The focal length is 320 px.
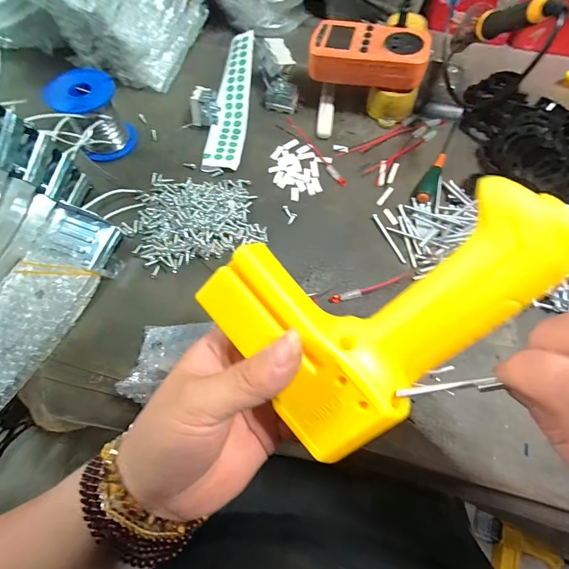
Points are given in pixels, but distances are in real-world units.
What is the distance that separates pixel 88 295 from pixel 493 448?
352 mm

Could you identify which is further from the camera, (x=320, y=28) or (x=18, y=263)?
(x=320, y=28)

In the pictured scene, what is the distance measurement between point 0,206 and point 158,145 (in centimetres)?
17.8

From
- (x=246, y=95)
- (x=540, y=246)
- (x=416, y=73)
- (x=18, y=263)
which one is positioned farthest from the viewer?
(x=246, y=95)

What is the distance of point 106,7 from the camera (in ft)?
1.110

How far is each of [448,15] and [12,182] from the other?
23.75 inches

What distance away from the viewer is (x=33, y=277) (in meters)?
0.275

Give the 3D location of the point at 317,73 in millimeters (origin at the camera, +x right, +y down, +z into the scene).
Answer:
(38, -243, 370)

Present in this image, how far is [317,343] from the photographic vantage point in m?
0.149

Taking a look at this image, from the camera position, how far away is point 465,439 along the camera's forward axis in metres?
0.250

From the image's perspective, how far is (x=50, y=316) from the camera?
0.852ft

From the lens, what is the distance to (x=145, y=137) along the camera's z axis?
0.383 m

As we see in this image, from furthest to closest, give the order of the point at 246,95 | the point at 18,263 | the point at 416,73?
1. the point at 246,95
2. the point at 416,73
3. the point at 18,263

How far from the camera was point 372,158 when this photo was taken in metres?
0.371

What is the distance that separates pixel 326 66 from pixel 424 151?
148 millimetres

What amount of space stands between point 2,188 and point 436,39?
600mm

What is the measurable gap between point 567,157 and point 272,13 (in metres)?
0.424

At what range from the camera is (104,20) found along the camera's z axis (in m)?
0.344

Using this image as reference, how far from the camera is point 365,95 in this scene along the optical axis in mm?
409

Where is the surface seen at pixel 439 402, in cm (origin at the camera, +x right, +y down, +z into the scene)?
(12.6, 9.6, 26.0)

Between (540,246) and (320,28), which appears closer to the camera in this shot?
(540,246)

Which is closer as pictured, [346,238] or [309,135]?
[346,238]

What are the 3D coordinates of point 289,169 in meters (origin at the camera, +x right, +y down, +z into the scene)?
(0.005, -0.130, 0.361)
